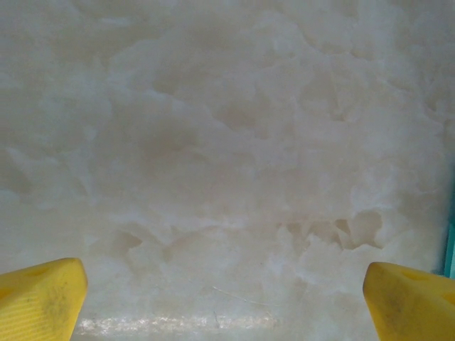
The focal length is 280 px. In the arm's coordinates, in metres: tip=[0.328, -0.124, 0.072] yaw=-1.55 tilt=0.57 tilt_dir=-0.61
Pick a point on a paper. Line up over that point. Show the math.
Paper: pixel (449, 242)
Going straight down, the gripper lands at: (185, 236)
Offset right in the picture ≈ 0.208 m
Offset up in the picture ≈ -0.020 m
Picture right, in the arm's axes = (cos(yaw), sin(yaw)) = (cos(-1.55), sin(-1.55)) = (0.021, -1.000)
Picture up, in the arm's axes = (-sin(yaw), cos(yaw)) = (1.000, 0.021)
Move = offset right × picture right + offset up × picture up = 0.208 × (0.021, -1.000) + (-0.020) × (1.000, 0.021) = (-0.016, -0.208) m
Goal = tip + move = (0.328, -0.124) + (-0.016, -0.208) = (0.312, -0.332) m
Length of the move = √((-0.016)² + (-0.208)²) = 0.209 m
Lined up to begin with (within 0.02 m)? 0.209 ≥ 0.02, so no
